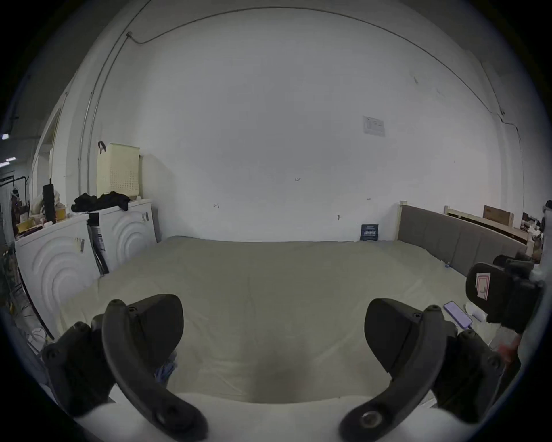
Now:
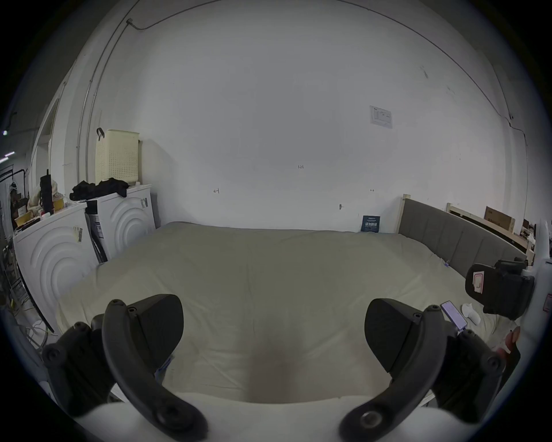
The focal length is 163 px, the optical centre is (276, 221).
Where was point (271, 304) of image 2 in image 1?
[273, 313]
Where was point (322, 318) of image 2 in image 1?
[323, 325]
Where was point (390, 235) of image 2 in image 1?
[389, 242]
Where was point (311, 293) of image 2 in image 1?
[311, 302]
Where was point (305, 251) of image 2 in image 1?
[305, 262]
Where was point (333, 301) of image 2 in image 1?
[334, 308]
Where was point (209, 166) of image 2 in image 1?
[208, 180]
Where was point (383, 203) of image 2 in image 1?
[380, 210]
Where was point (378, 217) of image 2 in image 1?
[376, 226]
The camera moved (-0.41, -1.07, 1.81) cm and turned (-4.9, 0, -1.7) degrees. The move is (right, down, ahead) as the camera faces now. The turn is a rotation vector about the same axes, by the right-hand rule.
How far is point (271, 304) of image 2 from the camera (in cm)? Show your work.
In image 1: (273, 313)
Lens distortion: too large to triangulate
Depth ≈ 50.1 cm
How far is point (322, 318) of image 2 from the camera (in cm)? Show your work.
In image 1: (323, 325)
Lens distortion: too large to triangulate
Depth ≈ 44.2 cm
